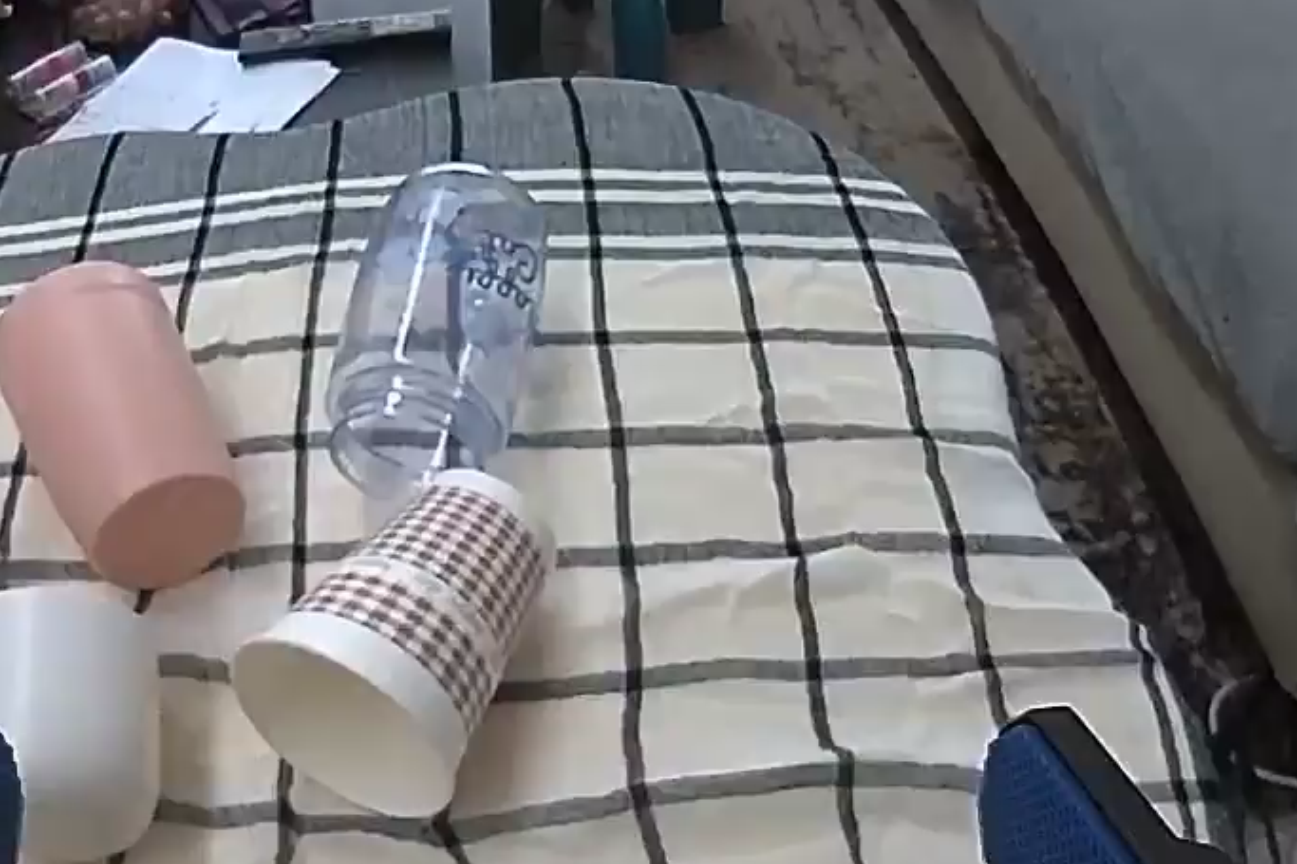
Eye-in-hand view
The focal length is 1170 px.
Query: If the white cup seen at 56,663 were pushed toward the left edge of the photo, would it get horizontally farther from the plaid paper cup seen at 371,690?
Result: yes
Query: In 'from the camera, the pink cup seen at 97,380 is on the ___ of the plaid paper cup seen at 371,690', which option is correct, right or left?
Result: left
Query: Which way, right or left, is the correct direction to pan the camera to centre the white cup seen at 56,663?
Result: left
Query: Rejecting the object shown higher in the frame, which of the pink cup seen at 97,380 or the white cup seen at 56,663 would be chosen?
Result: the white cup
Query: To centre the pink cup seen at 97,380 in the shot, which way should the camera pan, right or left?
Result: left
